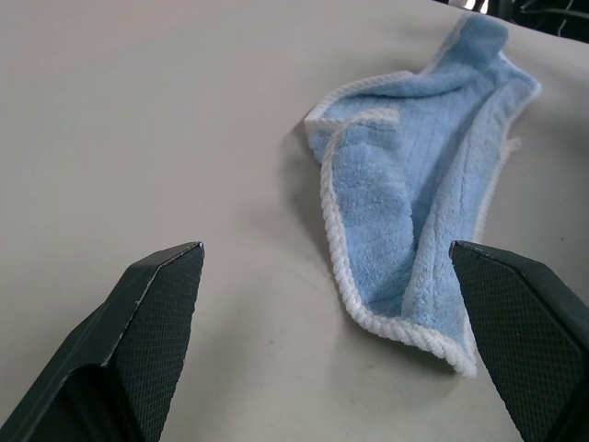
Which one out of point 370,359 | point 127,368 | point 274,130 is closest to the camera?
point 127,368

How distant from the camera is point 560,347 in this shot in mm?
60

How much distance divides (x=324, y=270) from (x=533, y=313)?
0.135 meters

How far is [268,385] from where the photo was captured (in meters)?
0.152

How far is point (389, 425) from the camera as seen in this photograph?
0.148m

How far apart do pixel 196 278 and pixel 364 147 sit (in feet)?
0.470

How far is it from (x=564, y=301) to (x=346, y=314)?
0.124 meters

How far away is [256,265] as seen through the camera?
19.4 centimetres

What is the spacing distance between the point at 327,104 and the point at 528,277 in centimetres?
26.7

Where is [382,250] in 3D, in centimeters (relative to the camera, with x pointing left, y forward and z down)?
(-4.8, 20.0, 1.5)

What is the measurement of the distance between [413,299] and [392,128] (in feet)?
0.339

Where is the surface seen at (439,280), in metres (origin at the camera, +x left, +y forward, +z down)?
(-0.071, 0.178, 0.028)

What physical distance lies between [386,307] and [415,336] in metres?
0.026

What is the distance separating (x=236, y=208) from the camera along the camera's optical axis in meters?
0.221

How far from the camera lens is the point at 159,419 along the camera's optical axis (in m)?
0.071

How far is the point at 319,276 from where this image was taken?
0.640 ft

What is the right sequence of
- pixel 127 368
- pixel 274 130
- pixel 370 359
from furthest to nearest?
pixel 274 130 → pixel 370 359 → pixel 127 368

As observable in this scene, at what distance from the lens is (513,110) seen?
0.347m

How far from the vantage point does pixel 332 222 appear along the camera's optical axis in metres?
0.206

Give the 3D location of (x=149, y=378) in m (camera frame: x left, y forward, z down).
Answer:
(0.027, 0.067, 0.029)

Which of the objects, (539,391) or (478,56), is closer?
(539,391)

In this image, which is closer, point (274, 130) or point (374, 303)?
point (374, 303)
